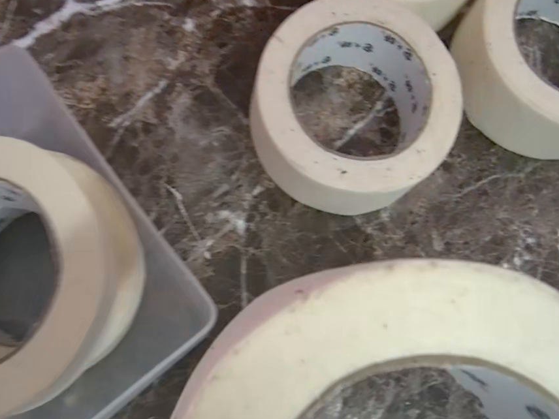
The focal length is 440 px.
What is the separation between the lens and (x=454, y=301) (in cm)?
9.7

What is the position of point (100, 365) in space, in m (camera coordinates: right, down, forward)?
(-0.101, 0.081, 0.225)

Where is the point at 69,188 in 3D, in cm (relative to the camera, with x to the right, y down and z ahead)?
(-9.0, -0.8, 17.7)

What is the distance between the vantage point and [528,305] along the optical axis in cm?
10.1

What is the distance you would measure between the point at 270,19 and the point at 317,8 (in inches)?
1.78

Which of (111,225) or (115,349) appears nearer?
(111,225)

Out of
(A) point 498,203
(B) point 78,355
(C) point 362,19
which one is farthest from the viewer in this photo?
(A) point 498,203

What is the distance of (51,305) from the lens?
0.532ft

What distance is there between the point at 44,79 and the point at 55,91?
11 mm

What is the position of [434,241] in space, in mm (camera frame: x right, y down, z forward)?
(90, 20, 284)

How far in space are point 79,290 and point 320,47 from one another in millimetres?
195

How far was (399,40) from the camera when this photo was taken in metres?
0.28

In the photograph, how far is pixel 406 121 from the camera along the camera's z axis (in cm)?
29.3

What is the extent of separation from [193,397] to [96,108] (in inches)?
9.07

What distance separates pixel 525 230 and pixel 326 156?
139 millimetres

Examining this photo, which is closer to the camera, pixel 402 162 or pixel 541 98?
pixel 402 162

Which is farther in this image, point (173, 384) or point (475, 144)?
point (475, 144)

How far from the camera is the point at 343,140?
29.2cm

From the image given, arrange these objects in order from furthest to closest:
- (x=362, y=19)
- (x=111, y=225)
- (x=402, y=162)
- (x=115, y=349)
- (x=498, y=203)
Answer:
(x=498, y=203) → (x=362, y=19) → (x=402, y=162) → (x=115, y=349) → (x=111, y=225)

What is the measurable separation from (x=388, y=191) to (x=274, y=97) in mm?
78

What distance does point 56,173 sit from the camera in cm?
17.8

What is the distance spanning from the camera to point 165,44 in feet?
0.95

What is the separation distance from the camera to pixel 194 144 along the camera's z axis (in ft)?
0.90
